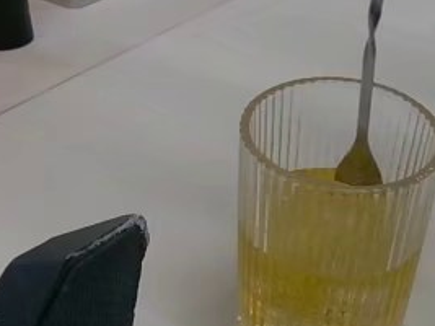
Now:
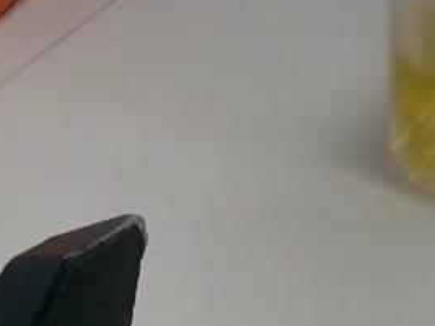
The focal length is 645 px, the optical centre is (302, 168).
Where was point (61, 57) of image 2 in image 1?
out of view
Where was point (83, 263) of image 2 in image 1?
on the gripper
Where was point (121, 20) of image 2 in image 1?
out of view
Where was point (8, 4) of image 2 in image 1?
out of view
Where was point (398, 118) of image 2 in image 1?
[246, 288]
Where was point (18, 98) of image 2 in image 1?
out of view
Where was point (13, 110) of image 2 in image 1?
out of view
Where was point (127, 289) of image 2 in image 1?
on the gripper
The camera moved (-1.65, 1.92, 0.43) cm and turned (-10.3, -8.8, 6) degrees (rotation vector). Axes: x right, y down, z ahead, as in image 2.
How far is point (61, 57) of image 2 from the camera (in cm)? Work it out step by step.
Same point in image 1: out of view, so can't triangulate
Depth by eye ≈ 34.4 cm
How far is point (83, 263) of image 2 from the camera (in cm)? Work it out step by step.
Same point in image 1: it moves with the camera, so can't triangulate
Depth by eye ≈ 7.6 cm
